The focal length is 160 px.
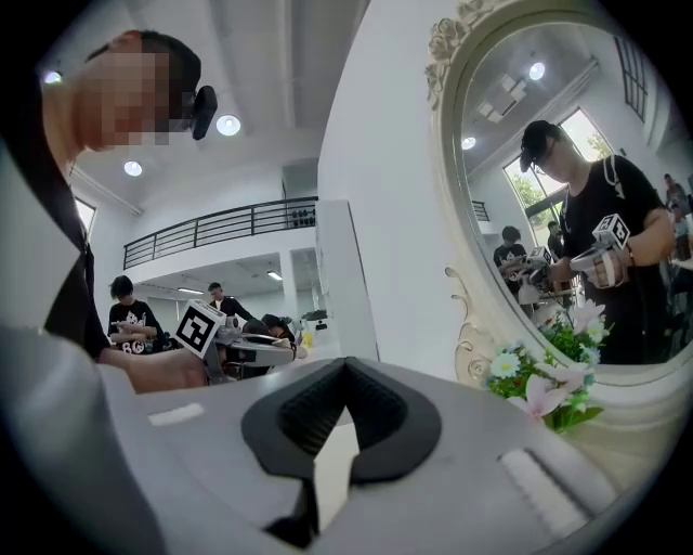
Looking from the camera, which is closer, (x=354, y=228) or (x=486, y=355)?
(x=486, y=355)

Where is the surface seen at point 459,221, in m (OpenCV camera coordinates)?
(0.225, -0.111, 0.277)

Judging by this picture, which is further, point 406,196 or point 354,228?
point 354,228

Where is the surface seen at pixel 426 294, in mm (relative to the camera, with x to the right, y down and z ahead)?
(250, 53, 481)

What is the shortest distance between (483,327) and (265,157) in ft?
18.29

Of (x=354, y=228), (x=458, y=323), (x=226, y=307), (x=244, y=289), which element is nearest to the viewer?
(x=458, y=323)

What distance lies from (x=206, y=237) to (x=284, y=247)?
2128 mm

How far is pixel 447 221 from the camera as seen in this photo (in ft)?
1.00

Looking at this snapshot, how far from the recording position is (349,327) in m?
1.06

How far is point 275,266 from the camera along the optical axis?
4228 mm

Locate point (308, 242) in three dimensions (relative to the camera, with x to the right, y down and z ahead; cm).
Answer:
(-82.9, -76.1, 343.0)

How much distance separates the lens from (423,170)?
14.94 inches

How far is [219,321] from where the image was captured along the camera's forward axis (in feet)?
0.63

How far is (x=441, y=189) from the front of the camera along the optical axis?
29.8cm

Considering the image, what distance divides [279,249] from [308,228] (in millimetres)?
782

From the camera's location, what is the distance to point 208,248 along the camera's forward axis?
3056 mm

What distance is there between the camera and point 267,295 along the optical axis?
577.3 cm

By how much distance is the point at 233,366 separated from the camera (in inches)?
8.38

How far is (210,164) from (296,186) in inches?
110.23

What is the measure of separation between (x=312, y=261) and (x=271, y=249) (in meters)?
1.47

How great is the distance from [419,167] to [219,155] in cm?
599.5

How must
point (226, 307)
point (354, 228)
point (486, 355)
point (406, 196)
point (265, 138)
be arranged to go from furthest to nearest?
1. point (265, 138)
2. point (226, 307)
3. point (354, 228)
4. point (406, 196)
5. point (486, 355)

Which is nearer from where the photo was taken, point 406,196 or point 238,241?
point 406,196
